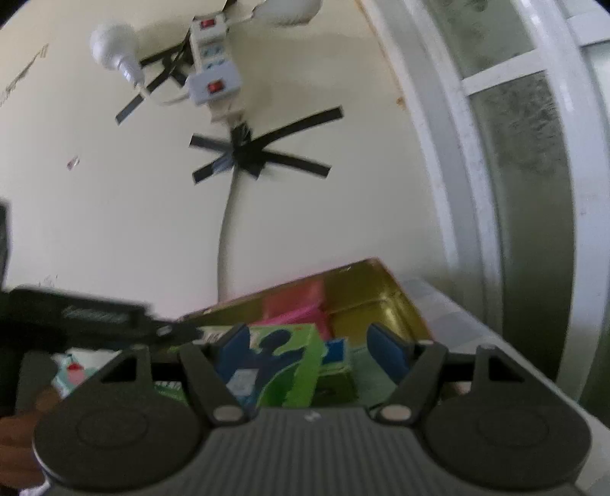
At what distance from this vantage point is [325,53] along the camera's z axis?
36.3cm

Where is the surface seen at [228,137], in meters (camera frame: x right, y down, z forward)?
(-0.125, -0.195, 0.391)

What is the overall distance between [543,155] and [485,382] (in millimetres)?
294

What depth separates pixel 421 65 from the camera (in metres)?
0.331

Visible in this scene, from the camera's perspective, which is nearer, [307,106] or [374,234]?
[307,106]

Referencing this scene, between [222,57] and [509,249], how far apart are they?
50.5cm

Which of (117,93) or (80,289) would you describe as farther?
(80,289)

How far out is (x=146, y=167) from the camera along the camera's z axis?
394mm

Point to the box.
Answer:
[284, 366]

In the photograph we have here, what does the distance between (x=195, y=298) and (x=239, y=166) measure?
0.235 meters

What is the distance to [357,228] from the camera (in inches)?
17.65

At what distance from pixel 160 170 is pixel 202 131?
0.094 meters

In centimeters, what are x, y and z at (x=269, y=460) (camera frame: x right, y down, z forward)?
(-0.8, 3.6, 4.3)

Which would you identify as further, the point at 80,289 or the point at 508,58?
the point at 80,289

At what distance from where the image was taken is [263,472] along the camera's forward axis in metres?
0.040

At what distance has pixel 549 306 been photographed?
0.273 meters

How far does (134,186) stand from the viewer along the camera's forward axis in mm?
402

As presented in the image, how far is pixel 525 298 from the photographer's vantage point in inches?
12.97
